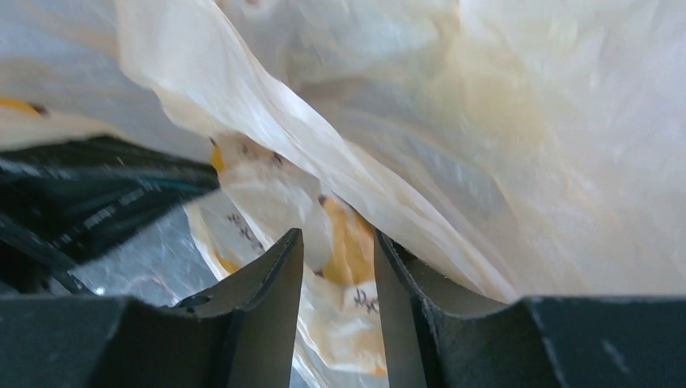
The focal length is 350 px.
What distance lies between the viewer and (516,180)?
7.63 inches

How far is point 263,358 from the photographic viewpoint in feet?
0.236

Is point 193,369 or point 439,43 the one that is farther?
point 439,43

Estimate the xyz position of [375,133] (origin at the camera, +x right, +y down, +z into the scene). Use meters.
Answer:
(0.021, -0.038, 0.215)

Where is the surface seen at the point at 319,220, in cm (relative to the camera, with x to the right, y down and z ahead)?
(-1.4, 1.6, 22.4)

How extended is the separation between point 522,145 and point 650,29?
8.2 centimetres

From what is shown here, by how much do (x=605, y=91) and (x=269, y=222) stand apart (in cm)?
20.6

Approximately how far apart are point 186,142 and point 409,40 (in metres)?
0.181

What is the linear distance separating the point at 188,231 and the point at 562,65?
0.885ft

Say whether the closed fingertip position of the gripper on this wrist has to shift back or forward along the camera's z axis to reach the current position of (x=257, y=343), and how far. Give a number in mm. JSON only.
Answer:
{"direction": "back", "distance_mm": 82}

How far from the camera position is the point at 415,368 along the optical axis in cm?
6.6

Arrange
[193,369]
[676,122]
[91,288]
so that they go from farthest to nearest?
[91,288]
[676,122]
[193,369]

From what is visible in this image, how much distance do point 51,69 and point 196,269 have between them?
0.241 m

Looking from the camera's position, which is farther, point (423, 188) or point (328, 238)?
point (328, 238)

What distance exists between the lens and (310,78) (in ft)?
0.737

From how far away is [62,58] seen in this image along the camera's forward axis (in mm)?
321

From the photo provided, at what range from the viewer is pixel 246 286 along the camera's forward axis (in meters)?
0.084

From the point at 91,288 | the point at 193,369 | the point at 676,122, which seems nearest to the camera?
the point at 193,369

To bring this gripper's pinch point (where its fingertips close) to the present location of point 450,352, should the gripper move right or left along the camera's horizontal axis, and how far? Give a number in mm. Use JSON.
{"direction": "right", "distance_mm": 17}

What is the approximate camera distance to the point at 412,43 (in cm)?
20.6

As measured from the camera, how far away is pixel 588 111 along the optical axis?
0.183 metres

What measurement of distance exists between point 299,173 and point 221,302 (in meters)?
0.163

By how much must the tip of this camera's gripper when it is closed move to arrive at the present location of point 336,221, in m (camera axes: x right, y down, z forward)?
(-0.002, -0.001, 0.072)

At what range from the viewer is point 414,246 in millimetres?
126

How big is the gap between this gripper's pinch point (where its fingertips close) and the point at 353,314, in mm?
81

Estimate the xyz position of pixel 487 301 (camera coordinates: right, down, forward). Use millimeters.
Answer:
(30, 22, 71)
